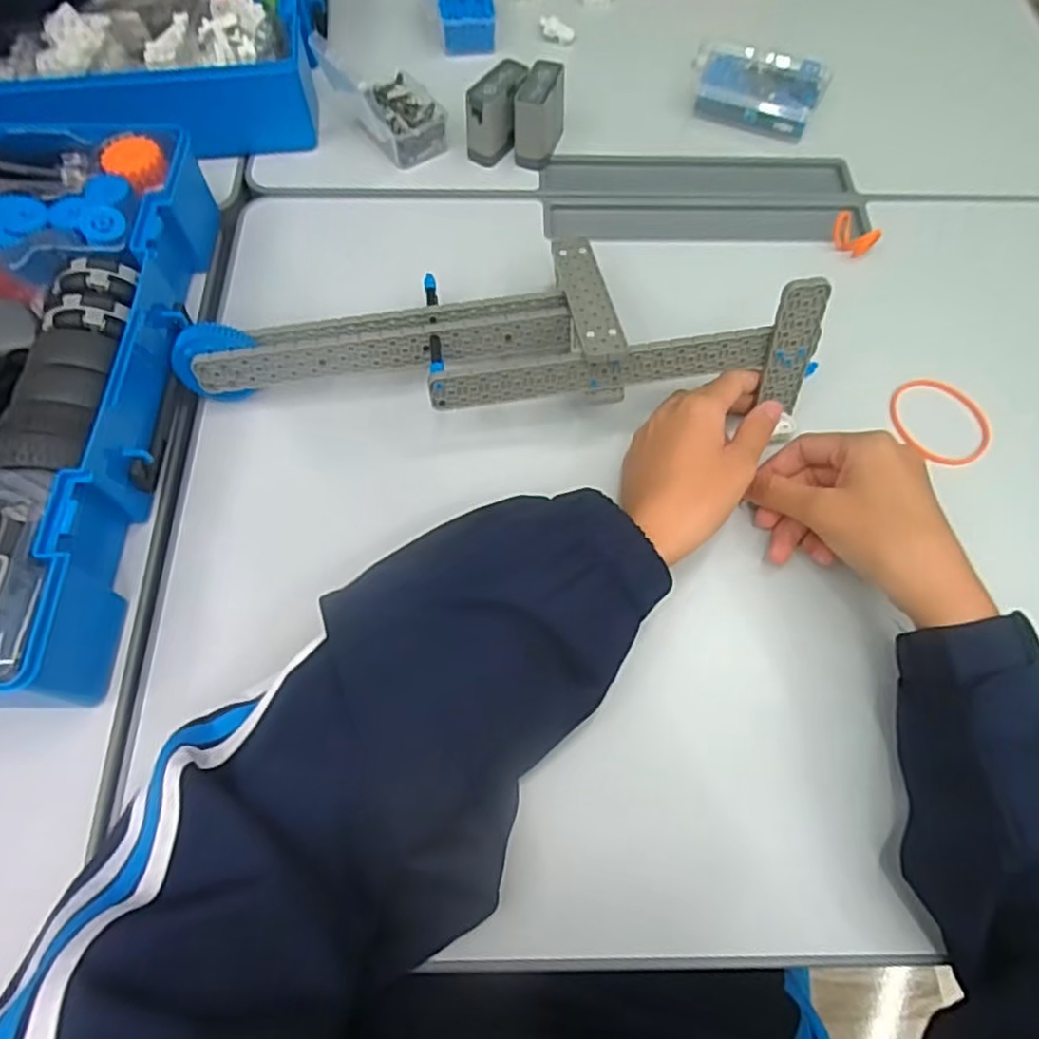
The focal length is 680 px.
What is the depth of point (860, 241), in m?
0.48
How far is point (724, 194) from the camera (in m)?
0.51
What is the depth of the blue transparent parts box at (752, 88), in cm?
55.0
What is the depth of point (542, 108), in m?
0.50
